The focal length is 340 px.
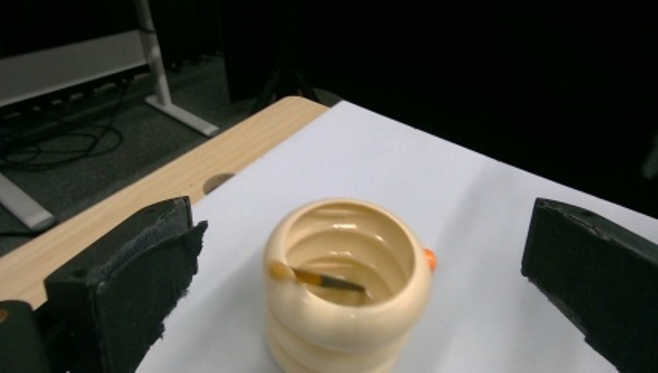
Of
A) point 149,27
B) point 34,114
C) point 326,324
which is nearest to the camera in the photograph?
point 326,324

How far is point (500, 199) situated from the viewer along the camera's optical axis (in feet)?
1.33

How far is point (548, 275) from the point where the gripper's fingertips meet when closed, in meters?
0.06

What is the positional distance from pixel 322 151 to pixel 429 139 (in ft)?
0.54

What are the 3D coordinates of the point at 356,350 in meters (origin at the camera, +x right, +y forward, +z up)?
(0.015, 0.182, -0.089)

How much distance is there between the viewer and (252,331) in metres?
0.26

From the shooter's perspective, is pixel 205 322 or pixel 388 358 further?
pixel 205 322

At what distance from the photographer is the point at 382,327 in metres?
0.17

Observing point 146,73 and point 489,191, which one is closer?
point 489,191

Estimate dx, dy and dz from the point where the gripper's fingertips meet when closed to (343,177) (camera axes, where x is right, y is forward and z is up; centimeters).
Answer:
(0.8, 29.7, 1.8)

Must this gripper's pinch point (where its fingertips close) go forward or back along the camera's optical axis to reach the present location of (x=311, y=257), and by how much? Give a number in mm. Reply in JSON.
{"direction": "forward", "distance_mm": 134}

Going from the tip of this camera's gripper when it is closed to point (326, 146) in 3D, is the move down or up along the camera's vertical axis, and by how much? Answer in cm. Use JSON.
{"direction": "up", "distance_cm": 6.1}

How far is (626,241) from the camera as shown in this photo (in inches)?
2.61

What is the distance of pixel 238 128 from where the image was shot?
0.51 metres

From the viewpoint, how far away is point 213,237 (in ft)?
1.06

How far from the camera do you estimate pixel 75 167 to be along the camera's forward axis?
1.39 meters

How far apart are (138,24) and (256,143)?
147.3 cm

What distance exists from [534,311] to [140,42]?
182.8 centimetres

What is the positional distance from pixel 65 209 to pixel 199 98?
921 mm

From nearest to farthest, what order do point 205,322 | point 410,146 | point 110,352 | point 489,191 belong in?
point 110,352
point 205,322
point 489,191
point 410,146

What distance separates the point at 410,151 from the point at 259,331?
30.9cm

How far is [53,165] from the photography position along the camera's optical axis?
1.39m

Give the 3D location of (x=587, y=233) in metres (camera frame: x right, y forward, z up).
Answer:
(0.056, 0.072, -0.010)

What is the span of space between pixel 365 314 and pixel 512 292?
0.672 feet

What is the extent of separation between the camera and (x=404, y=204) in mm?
385

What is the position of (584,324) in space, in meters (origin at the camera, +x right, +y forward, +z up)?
(0.055, 0.073, -0.030)

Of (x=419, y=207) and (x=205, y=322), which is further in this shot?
(x=419, y=207)
